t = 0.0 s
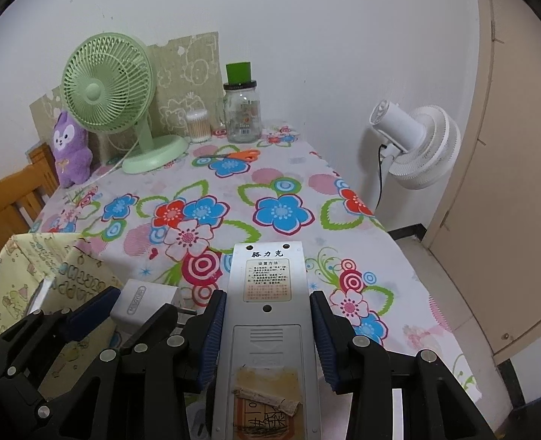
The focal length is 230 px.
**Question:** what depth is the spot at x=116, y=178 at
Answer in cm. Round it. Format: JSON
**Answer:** {"answer_cm": 44}

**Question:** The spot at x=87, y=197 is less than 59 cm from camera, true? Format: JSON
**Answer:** {"answer": true}

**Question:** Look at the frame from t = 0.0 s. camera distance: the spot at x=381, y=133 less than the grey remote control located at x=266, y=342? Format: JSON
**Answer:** {"answer": false}

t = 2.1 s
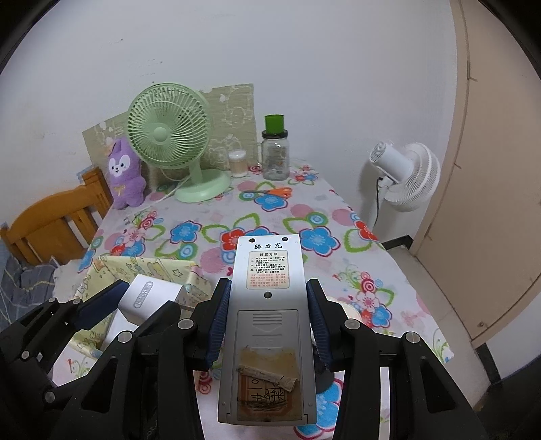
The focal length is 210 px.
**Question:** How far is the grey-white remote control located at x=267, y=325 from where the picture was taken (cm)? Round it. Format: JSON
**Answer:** {"answer_cm": 10}

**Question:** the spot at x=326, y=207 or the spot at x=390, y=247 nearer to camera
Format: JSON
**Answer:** {"answer": "spot at x=326, y=207"}

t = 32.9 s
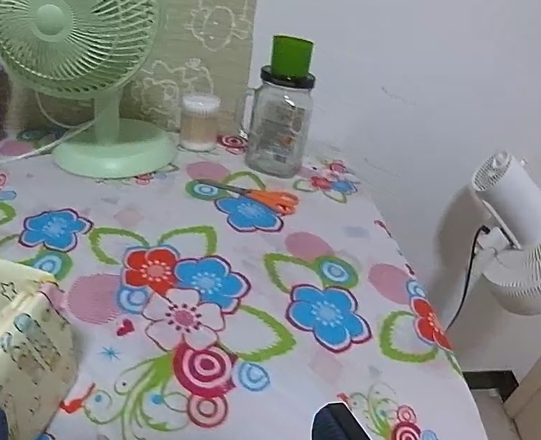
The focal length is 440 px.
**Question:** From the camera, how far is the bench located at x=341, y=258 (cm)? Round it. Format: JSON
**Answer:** {"answer_cm": 47}

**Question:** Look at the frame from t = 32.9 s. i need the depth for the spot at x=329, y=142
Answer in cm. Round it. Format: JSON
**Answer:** {"answer_cm": 75}

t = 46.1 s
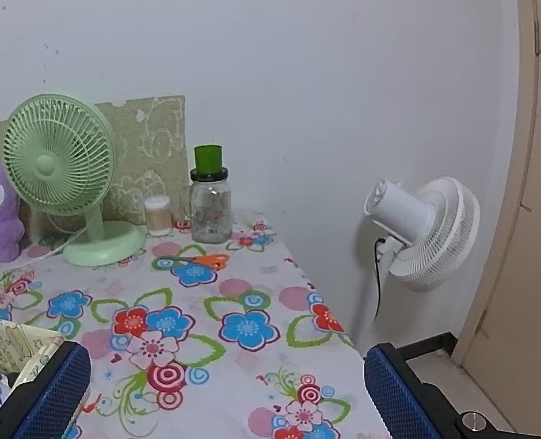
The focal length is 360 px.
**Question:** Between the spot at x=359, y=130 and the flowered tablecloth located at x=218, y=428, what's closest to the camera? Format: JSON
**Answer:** {"answer": "flowered tablecloth located at x=218, y=428"}

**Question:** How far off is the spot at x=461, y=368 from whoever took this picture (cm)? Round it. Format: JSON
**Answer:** {"answer_cm": 126}

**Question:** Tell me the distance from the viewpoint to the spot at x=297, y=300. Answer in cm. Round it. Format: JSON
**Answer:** {"answer_cm": 53}

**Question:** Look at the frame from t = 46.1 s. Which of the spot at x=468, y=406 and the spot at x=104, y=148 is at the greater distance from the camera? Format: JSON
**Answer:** {"answer": "spot at x=468, y=406"}

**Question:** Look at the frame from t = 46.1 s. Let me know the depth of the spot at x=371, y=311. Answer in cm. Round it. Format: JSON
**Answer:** {"answer_cm": 111}

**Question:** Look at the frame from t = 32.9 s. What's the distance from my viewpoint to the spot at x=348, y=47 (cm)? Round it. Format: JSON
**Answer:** {"answer_cm": 67}

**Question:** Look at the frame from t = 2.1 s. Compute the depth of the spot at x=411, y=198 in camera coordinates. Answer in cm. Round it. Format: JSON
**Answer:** {"answer_cm": 59}

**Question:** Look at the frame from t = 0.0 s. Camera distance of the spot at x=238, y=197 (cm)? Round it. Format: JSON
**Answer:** {"answer_cm": 35}

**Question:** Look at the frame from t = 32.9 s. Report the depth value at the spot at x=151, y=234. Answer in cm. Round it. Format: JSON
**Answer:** {"answer_cm": 44}

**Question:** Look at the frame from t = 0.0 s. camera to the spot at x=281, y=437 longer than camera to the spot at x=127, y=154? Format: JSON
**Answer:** {"answer": false}

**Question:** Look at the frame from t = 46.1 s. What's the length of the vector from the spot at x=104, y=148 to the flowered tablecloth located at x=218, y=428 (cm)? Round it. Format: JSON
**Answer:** {"answer_cm": 43}

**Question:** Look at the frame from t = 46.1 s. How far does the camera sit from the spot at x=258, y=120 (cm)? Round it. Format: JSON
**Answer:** {"answer_cm": 77}

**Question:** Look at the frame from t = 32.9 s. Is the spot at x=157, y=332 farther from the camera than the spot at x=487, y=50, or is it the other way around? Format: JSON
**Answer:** {"answer": "spot at x=487, y=50"}

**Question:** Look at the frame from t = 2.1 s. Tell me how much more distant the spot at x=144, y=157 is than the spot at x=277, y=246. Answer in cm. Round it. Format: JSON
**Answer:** {"answer_cm": 29}

